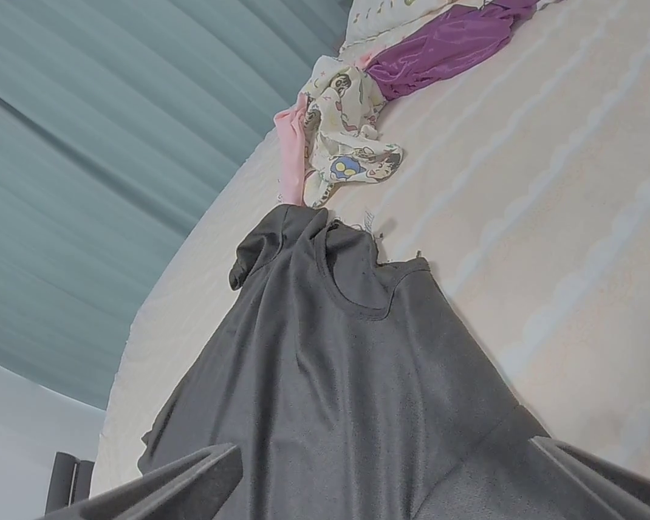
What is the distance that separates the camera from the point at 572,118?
207 mm

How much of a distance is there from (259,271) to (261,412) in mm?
224

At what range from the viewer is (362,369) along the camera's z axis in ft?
0.769

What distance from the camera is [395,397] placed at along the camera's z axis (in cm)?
19.7

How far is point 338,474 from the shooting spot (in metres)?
0.195

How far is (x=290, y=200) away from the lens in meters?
0.493

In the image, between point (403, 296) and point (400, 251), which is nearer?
point (403, 296)

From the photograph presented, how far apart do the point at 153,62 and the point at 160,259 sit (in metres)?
1.046

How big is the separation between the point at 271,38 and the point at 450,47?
1371 mm

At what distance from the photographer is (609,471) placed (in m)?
0.047

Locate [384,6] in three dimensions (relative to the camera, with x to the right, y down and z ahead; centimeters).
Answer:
(15.4, -78.9, 82.6)

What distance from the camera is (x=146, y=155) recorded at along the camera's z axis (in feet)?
4.957

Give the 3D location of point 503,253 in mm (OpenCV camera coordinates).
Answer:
(123, -6, 197)

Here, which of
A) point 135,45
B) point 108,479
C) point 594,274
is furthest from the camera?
point 135,45

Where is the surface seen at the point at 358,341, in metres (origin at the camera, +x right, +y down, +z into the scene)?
(0.027, 0.068, 0.257)

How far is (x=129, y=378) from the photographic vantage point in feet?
3.092

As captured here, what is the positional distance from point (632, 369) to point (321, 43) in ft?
5.974

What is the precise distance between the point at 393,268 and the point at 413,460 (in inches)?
5.92

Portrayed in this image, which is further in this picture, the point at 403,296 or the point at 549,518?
the point at 403,296

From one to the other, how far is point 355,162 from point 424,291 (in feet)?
0.777

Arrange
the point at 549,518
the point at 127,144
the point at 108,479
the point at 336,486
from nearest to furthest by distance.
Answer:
1. the point at 549,518
2. the point at 336,486
3. the point at 108,479
4. the point at 127,144

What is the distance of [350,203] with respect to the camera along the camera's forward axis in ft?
1.323

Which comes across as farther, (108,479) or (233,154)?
(233,154)
